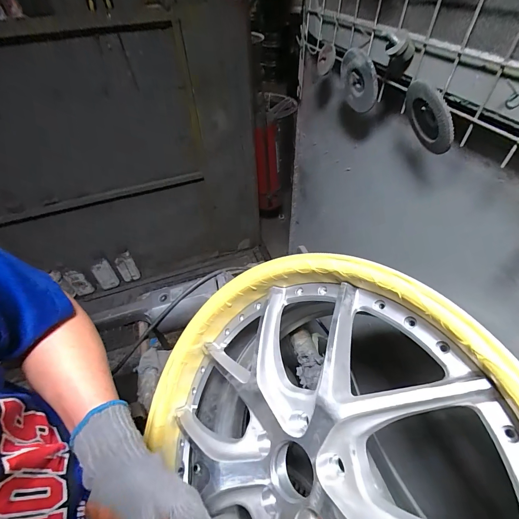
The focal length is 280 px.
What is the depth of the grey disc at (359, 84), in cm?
50.3
